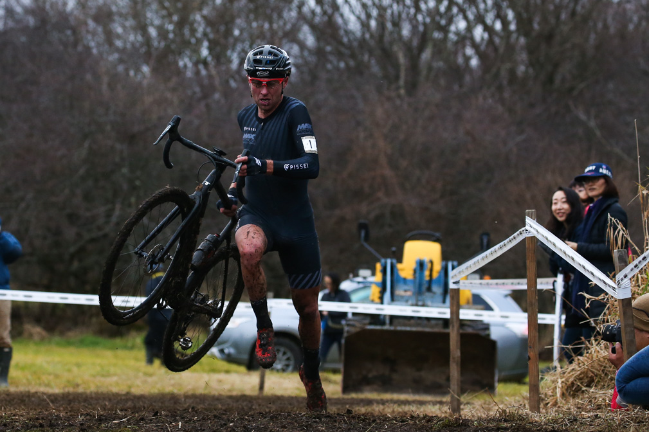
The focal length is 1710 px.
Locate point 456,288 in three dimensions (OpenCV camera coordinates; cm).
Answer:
(106, 58, 1382)

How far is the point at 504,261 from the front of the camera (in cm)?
4116

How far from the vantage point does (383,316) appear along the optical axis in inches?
1045

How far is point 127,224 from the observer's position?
34.9 feet

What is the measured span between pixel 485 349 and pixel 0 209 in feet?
59.3

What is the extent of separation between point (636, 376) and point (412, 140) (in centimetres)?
3516

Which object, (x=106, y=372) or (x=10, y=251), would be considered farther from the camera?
(x=106, y=372)

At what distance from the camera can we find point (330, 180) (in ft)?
145

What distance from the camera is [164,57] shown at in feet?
164

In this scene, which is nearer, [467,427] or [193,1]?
[467,427]

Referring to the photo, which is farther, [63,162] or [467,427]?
[63,162]

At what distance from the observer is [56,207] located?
130ft

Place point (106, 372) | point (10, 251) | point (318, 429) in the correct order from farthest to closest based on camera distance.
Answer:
point (106, 372) > point (10, 251) > point (318, 429)

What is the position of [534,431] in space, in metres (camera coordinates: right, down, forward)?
(1.18, 1.21, 9.65)

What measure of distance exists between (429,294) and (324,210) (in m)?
16.6

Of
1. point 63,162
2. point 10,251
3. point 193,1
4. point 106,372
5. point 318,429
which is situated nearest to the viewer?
point 318,429

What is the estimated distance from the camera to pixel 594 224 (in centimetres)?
1608

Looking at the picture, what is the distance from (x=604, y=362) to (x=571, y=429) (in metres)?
4.85

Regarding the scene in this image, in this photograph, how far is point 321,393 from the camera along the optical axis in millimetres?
13070

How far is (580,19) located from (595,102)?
2580 millimetres

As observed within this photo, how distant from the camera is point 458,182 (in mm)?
44997

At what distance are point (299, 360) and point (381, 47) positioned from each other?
2532cm

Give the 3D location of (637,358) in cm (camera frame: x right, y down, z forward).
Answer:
(185, 85, 1017)
